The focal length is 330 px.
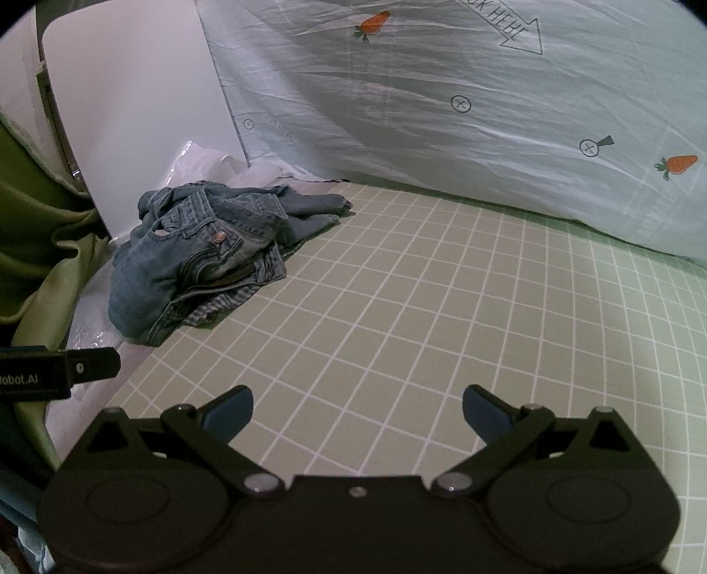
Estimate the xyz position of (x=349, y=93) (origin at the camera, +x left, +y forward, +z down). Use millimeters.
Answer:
(16, 455, -345)

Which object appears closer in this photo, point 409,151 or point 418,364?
point 418,364

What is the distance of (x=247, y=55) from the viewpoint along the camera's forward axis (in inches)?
19.19

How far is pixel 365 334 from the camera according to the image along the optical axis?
0.327 meters

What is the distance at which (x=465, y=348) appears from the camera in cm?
29.9

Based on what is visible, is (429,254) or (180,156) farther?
(180,156)

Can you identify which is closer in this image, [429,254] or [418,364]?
[418,364]

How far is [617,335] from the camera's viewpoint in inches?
10.91

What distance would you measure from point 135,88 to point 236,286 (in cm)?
47.7

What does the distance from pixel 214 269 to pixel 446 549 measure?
1.332ft

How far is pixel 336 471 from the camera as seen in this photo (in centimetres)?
22.5

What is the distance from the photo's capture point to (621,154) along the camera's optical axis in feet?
0.937

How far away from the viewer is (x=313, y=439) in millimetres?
248

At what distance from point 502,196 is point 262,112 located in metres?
0.511

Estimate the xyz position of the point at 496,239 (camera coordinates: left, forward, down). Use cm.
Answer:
(-19.0, 42.4, -9.3)

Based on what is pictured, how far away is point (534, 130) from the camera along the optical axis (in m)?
0.340

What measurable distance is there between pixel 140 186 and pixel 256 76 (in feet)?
1.037

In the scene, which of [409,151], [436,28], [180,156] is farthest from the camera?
[180,156]

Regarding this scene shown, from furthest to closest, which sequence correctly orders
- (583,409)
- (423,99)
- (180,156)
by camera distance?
(180,156), (423,99), (583,409)

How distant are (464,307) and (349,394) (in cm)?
15.3

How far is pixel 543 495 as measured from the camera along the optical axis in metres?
0.046

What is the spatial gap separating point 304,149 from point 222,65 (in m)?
0.290

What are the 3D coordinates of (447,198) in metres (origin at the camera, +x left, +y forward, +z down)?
(-0.150, 0.529, -0.185)
